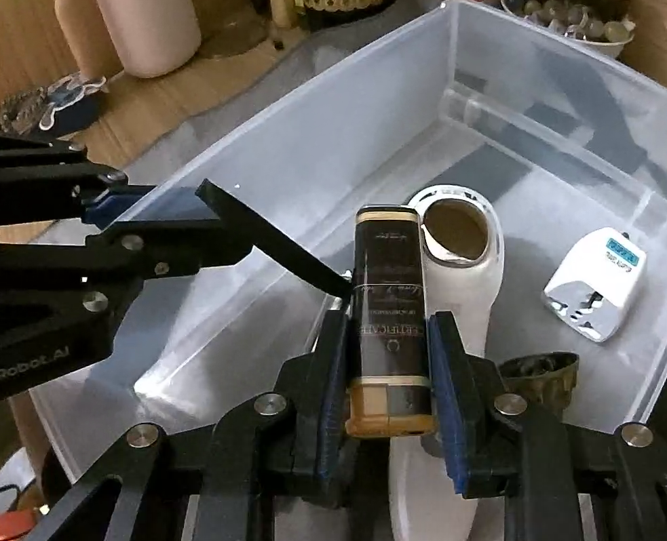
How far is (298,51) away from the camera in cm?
27.5

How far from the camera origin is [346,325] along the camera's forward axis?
116mm

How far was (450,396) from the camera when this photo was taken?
0.085m

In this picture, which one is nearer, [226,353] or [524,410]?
[524,410]

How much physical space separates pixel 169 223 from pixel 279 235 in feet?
0.131

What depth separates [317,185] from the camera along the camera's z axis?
0.650 ft

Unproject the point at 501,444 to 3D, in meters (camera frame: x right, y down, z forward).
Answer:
(0.032, 0.035, 0.073)

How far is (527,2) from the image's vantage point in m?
0.237

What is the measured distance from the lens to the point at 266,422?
0.259 ft

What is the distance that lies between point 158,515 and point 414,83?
8.42 inches

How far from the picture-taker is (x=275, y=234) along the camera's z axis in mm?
149

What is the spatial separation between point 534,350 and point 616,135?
0.115 meters

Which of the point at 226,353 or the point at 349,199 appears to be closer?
the point at 226,353

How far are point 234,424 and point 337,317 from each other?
0.048 m

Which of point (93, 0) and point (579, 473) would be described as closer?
point (579, 473)

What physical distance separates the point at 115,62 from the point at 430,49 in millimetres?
305

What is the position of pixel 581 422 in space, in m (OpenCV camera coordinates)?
(0.098, 0.066, 0.142)

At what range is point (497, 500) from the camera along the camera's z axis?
0.133 meters

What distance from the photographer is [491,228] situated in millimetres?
151

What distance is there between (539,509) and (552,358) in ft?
0.335

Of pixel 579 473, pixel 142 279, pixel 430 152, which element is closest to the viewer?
pixel 579 473

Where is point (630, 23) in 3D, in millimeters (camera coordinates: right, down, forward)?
(210, -174, 204)

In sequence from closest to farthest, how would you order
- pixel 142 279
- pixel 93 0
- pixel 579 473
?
pixel 579 473, pixel 142 279, pixel 93 0
